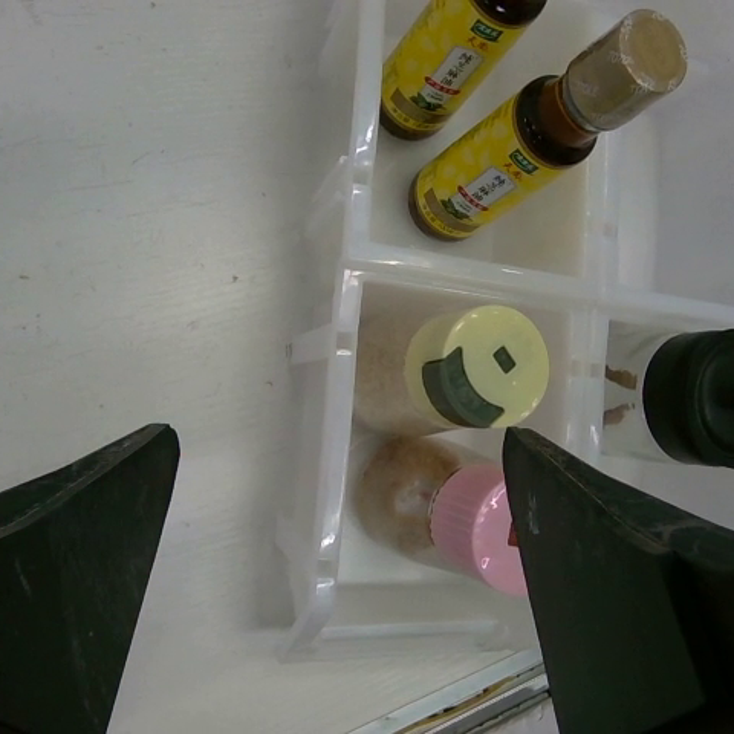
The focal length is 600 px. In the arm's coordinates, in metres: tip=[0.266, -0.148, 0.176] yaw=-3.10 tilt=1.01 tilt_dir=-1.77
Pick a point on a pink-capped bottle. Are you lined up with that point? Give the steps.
Pink-capped bottle: at (453, 520)
Spot straight below the gripper: (236, 429)
Offset right in the picture ≈ 0.068 m
Offset up in the picture ≈ -0.034 m
Picture right, in the arm's axes = (cos(yaw), sin(yaw)) = (cos(-3.10), sin(-3.10)) = (-0.999, -0.042)
Picture up, in the arm's axes = (-sin(yaw), cos(yaw)) = (0.042, -0.999)
Move = offset right × picture right + offset up × picture up = 0.068 × (-0.999, -0.042) + (-0.034) × (0.042, -0.999) = (-0.069, 0.031) m
Goal = tip + move = (0.266, -0.148) + (-0.069, 0.031) = (0.197, -0.117) m
Distance to move = √((-0.069)² + 0.031²) = 0.076 m
Lined up (within 0.02 m)? 0.076 ≥ 0.02, so no
